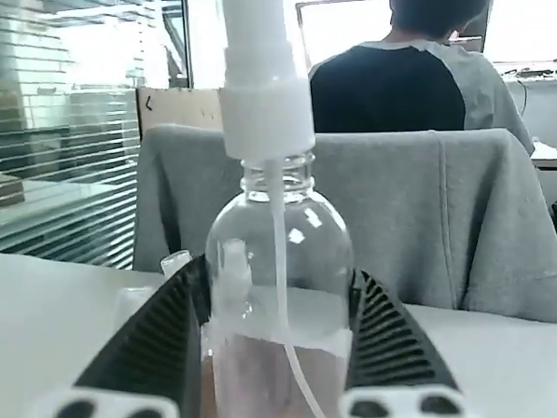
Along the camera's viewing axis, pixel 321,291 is 4.7 inches out.
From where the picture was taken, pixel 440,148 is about 17.4 inches away.
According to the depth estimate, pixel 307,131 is 4.2 inches from the camera.
